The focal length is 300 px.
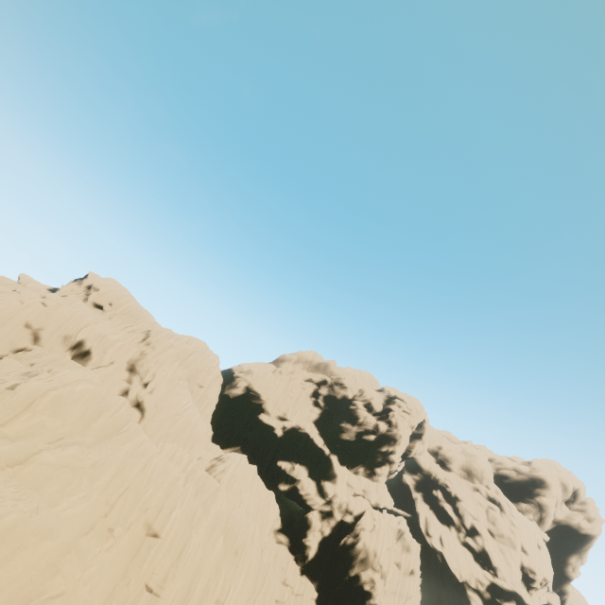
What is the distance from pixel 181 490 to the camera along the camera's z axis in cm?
2588

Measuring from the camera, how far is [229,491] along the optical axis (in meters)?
36.0

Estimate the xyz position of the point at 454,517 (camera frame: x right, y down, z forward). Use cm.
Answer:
(2907, 4121, 5797)

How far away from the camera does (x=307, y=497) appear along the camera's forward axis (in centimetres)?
4622

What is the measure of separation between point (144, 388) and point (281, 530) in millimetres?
28373

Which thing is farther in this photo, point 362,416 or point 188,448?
point 362,416

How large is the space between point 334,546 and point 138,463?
34247 millimetres

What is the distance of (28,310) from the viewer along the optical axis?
106 feet

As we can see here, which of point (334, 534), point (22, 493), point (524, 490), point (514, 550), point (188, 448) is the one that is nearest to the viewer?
point (22, 493)

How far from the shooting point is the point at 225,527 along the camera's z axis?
98.2ft

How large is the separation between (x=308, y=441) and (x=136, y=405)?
2979 cm

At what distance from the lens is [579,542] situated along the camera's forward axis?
74.2m

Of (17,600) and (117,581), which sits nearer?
(17,600)

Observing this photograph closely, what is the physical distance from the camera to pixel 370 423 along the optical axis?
2160 inches

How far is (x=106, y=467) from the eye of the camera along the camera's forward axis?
2002cm

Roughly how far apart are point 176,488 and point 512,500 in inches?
3334

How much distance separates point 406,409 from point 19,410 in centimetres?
5655

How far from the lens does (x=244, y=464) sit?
42.0 m

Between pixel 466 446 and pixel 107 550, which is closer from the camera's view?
pixel 107 550

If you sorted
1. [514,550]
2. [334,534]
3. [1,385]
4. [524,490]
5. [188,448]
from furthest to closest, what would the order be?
[524,490] → [514,550] → [334,534] → [188,448] → [1,385]

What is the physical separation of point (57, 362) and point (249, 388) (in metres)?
32.1

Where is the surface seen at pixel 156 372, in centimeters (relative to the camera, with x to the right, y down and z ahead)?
(-1866, 900, 3866)

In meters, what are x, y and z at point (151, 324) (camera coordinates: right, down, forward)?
(-24.49, 3.61, 49.12)
